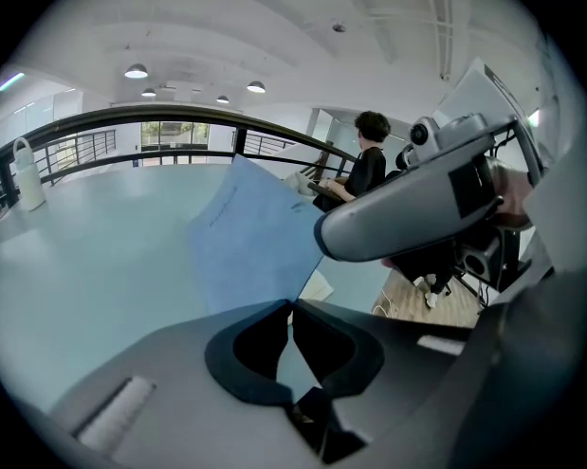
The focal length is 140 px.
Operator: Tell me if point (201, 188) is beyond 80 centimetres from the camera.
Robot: no
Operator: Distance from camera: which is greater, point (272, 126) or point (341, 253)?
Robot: point (272, 126)
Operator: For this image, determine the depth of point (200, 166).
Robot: roughly 52.0 centimetres
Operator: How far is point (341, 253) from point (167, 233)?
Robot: roughly 25.6 centimetres
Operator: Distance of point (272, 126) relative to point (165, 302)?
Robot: roughly 101.8 centimetres
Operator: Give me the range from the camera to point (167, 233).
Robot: roughly 18.5 centimetres
